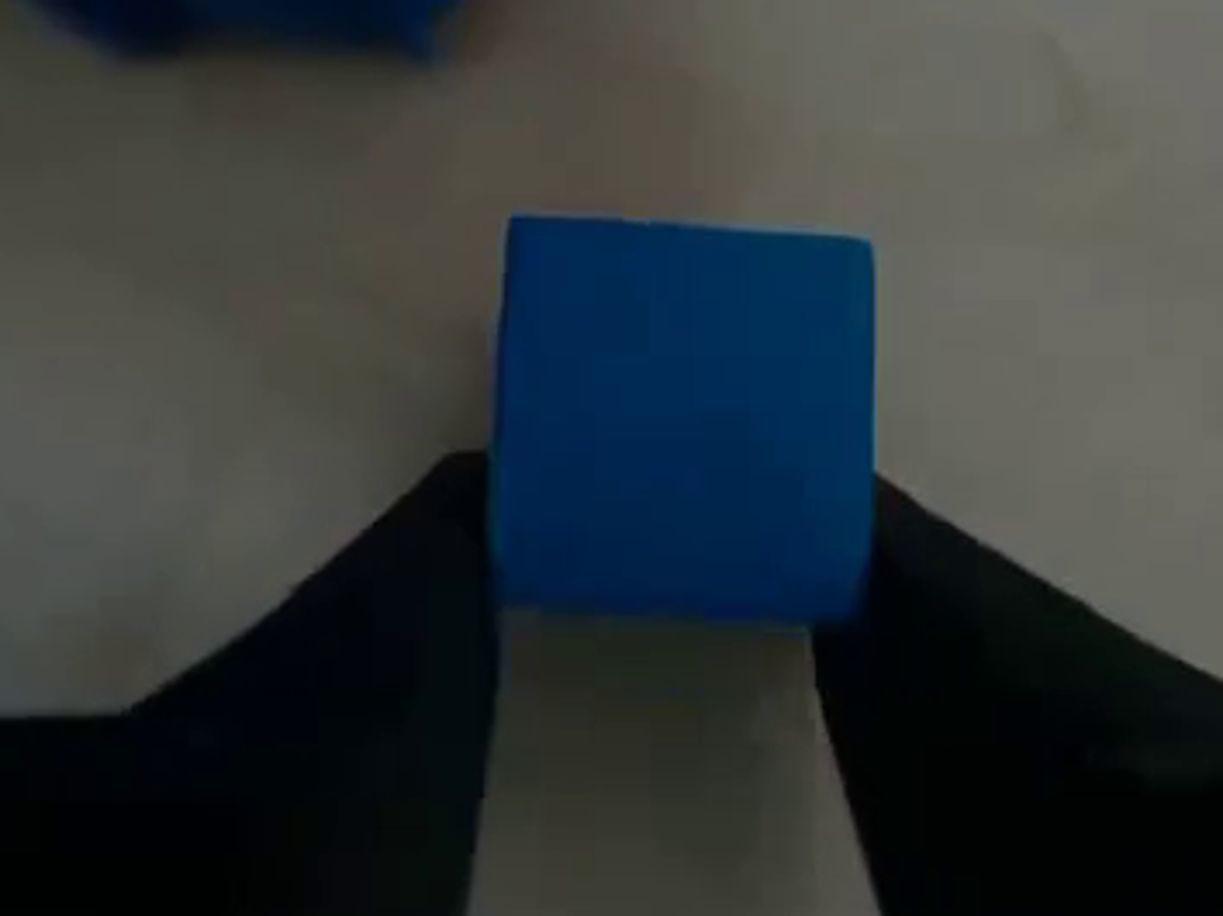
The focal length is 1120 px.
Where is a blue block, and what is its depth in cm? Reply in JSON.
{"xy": [689, 333], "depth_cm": 8.6}
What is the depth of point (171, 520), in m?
0.110
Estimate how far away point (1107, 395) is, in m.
0.110
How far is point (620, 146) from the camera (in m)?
0.117
